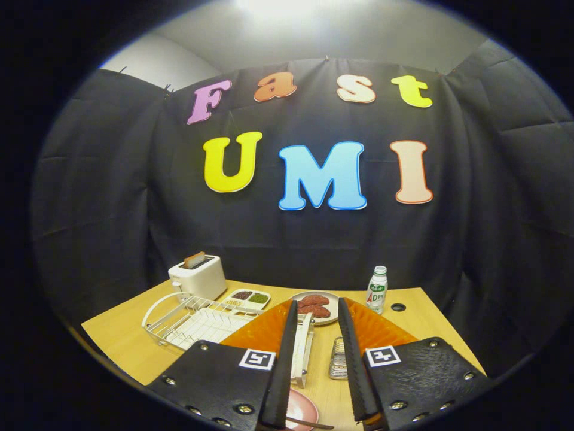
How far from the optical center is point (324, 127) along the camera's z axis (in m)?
0.74

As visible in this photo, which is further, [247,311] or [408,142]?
[408,142]

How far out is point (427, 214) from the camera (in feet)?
2.11

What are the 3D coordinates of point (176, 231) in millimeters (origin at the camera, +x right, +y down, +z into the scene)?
(-600, 91, 928)

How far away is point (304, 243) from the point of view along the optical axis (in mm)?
779

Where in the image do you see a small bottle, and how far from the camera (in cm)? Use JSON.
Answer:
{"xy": [377, 290], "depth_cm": 47.6}

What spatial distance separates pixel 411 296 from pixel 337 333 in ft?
1.20

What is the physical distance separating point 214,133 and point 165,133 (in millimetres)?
402

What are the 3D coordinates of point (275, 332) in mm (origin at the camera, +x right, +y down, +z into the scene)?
(-9, 73, 90)

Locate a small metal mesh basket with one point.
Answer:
(338, 359)

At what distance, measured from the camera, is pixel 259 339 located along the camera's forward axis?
0.08 meters

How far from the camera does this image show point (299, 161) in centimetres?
77.2

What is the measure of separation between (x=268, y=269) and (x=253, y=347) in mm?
774

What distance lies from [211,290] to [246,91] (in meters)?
1.08

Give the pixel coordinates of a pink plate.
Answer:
(302, 410)

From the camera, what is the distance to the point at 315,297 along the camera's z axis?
0.64 metres

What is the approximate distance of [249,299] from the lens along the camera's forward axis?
0.65m

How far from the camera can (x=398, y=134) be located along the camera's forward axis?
664 mm

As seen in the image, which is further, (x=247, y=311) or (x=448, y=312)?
(x=448, y=312)

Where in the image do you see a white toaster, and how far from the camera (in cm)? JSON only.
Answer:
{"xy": [198, 275], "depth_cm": 58.2}

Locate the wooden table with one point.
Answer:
(119, 347)

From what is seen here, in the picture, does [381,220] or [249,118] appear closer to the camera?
[381,220]

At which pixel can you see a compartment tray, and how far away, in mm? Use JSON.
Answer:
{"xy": [248, 297], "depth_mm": 664}
